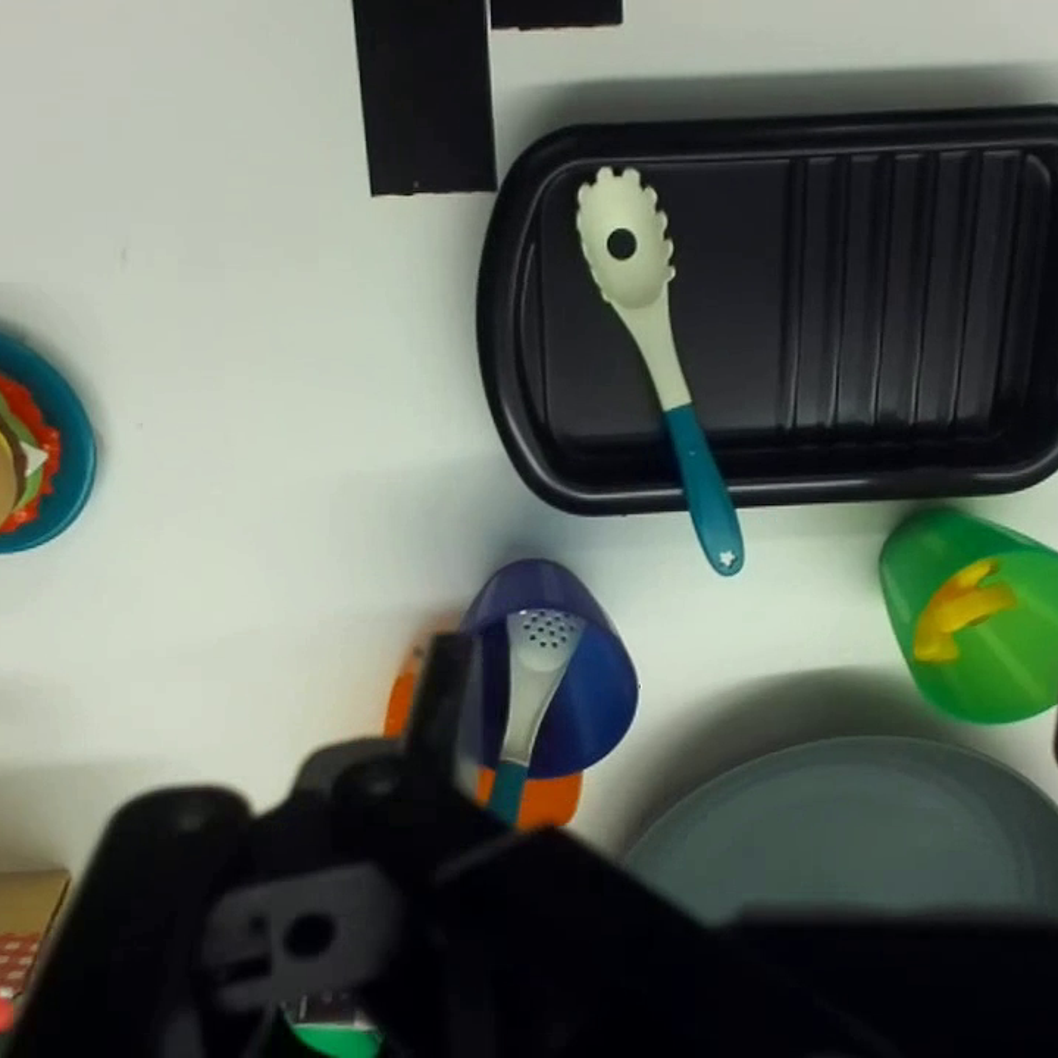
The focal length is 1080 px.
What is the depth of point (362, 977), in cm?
11.7
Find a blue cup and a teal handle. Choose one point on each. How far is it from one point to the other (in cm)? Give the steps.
Blue cup: at (531, 585), depth: about 43.6 cm
Teal handle: at (707, 497), depth: about 43.0 cm
Difference across the image: about 7.9 cm
Depth difference = 43.6 - 43.0 = 0.6 cm
Straight-line distance = sqrt(difference across the image^2 + depth difference^2) = sqrt(7.9^2 + 0.6^2) = 7.9 cm
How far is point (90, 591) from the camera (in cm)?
48.2
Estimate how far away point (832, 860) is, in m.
0.552
